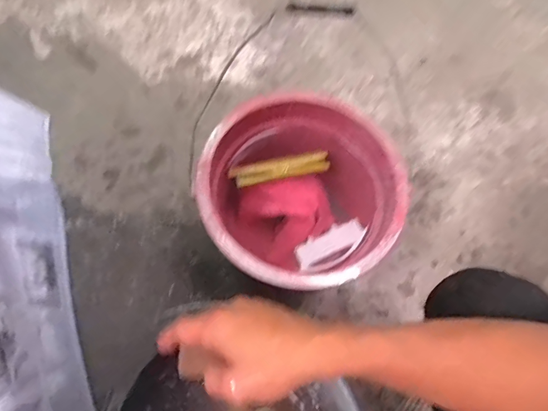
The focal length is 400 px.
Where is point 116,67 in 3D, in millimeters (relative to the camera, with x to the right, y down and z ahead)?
(-327, -285, 819)

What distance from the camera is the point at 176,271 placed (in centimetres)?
70.5

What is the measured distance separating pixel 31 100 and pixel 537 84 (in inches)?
45.81

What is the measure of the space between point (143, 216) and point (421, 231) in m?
0.52

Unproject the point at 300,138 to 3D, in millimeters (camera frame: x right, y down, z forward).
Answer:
(39, -100, 588)

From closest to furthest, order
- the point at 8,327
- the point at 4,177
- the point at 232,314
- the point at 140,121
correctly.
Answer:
1. the point at 232,314
2. the point at 8,327
3. the point at 4,177
4. the point at 140,121

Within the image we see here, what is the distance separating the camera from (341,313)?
0.68m

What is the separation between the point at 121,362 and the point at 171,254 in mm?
190

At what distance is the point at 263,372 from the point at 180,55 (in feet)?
2.37

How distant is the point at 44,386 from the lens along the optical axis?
52.0 cm

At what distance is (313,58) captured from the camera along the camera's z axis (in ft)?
3.04

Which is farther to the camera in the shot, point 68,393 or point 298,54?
point 298,54

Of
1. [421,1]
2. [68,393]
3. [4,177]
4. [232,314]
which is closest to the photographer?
[232,314]

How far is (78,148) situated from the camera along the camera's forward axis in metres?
0.74

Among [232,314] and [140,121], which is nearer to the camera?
[232,314]

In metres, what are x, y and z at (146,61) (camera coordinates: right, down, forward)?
(-0.268, -0.303, 0.833)

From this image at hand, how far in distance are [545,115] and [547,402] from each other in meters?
0.72

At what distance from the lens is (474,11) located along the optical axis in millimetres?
1076

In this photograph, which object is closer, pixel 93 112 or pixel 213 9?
pixel 93 112

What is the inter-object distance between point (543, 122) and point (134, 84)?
0.84m

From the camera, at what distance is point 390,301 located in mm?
694

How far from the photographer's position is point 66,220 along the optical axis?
68.9 cm

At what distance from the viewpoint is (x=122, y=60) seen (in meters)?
0.83
